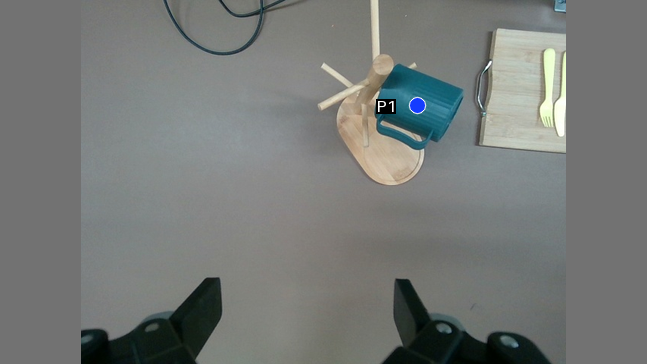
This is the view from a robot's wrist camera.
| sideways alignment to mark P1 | right: 127 mm |
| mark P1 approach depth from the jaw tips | 224 mm |
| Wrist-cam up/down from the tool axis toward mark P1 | up |
